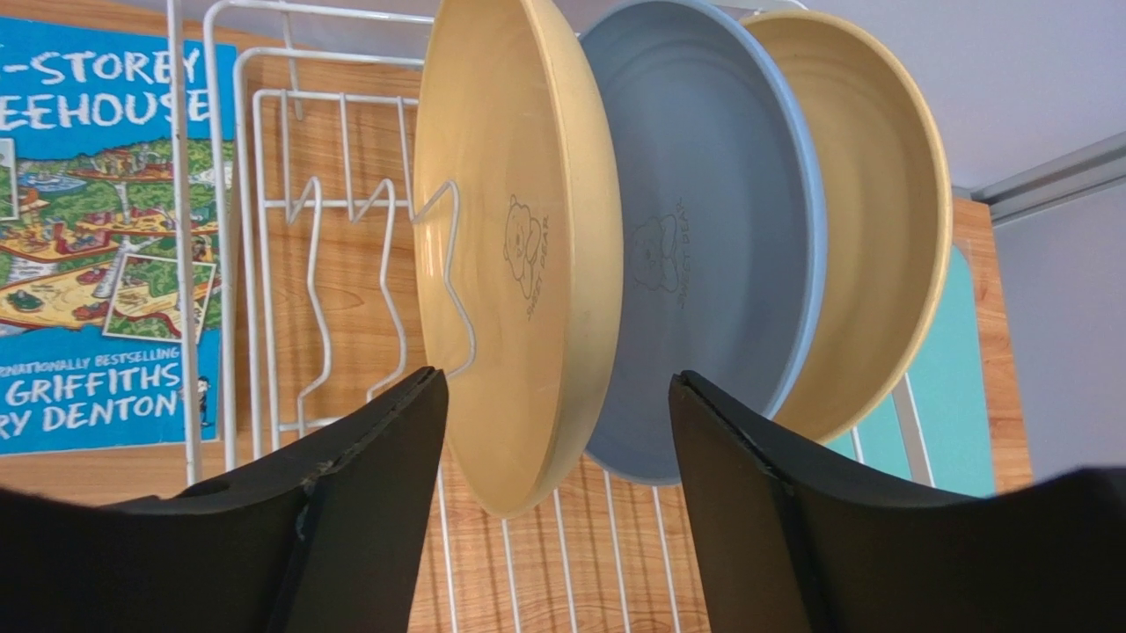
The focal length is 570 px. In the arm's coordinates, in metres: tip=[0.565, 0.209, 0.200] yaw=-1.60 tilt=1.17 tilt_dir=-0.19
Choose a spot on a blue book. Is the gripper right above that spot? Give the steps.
Blue book: at (81, 239)
Where the gripper would land: (553, 379)
Offset right in the picture ~ -0.168 m
Offset up in the picture ~ 0.074 m
Picture right, in the arm's axes = (cos(yaw), sin(yaw)) = (cos(-1.60), sin(-1.60)) = (-0.029, -1.000)
Picture up, in the arm's axes = (-sin(yaw), cos(yaw)) = (1.000, -0.029)
Move = offset right * picture right + offset up * picture up = -0.168 * (-0.029, -1.000) + 0.074 * (1.000, -0.029) = (0.079, 0.166) m
Target = tip + move = (0.565, 0.209) + (0.079, 0.166) = (0.644, 0.375) m
Length of the move = sqrt(0.079**2 + 0.166**2) = 0.184 m
Lined up (within 0.02 m)? 0.184 >= 0.02, so no
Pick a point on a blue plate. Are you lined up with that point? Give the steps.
Blue plate: at (714, 265)
Where the gripper would land: (553, 379)
Offset right in the picture ~ 0.067 m
Offset up in the picture ~ 0.046 m
Picture right, in the arm's axes = (cos(yaw), sin(yaw)) = (cos(-1.60), sin(-1.60)) = (-0.029, -1.000)
Picture up, in the arm's axes = (-sin(yaw), cos(yaw)) = (1.000, -0.029)
Move = offset right * picture right + offset up * picture up = 0.067 * (-0.029, -1.000) + 0.046 * (1.000, -0.029) = (0.044, -0.068) m
Target = tip + move = (0.565, 0.209) + (0.044, -0.068) = (0.609, 0.141) m
Length of the move = sqrt(0.044**2 + (-0.068)**2) = 0.081 m
Lined up (within 0.02 m)? 0.081 >= 0.02, so no
